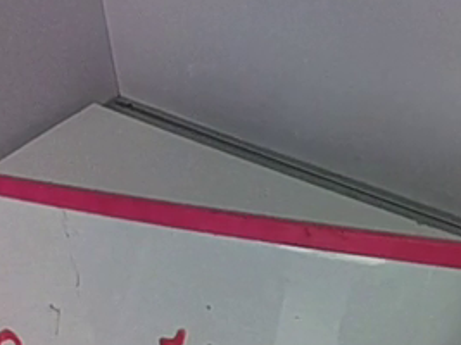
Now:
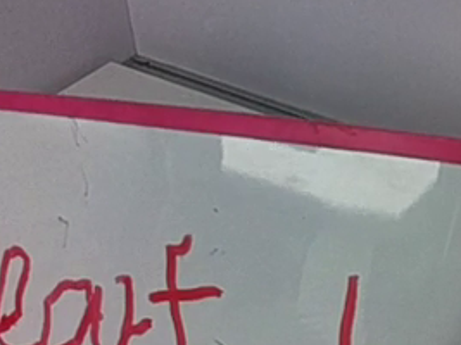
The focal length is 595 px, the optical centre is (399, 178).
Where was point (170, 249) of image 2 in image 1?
[163, 342]
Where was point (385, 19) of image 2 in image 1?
[368, 69]
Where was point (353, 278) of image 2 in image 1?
out of view
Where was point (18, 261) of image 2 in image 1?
[9, 344]
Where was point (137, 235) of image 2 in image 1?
[129, 327]
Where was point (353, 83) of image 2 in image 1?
[335, 132]
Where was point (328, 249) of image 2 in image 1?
out of view
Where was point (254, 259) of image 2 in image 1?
out of view
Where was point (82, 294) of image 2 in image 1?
out of view
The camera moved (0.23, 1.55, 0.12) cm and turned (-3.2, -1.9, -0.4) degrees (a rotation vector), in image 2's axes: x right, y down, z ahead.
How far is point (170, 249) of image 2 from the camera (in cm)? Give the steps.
Match in image 1: (163, 342)
Lens distortion: too large to triangulate
Depth ≈ 14.3 cm
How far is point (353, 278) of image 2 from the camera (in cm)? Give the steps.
Match in image 1: out of view, so can't triangulate
Depth ≈ 13.7 cm
